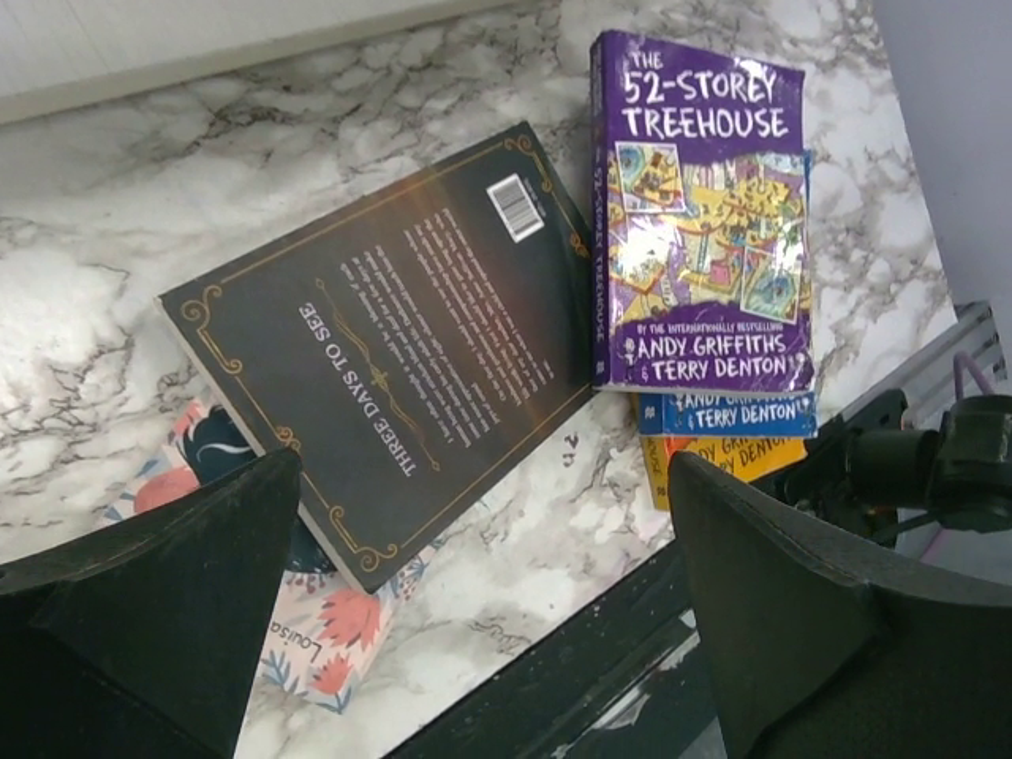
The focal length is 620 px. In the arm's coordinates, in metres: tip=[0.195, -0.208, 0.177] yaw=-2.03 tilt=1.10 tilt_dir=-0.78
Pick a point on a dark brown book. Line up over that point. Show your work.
Dark brown book: at (402, 340)
Going straight down, the gripper lands at: (331, 466)
Error right in the picture ≈ 0.031 m
Error up in the picture ≈ 0.058 m
Picture right, in the arm's axes = (cos(yaw), sin(yaw)) = (cos(-2.03), sin(-2.03)) = (-0.443, -0.896)
Picture up, in the arm's axes = (-sin(yaw), cos(yaw)) = (0.896, -0.443)
Move = error right × picture right + error up × picture up = 0.031 × (-0.443, -0.896) + 0.058 × (0.896, -0.443) = (0.038, -0.053) m
Goal = tip + move = (0.195, -0.208) + (0.038, -0.053) = (0.233, -0.261) m
Length of the move = √(0.038² + (-0.053)²) = 0.065 m
Already lined up (within 0.02 m)? 0.065 ≥ 0.02, so no
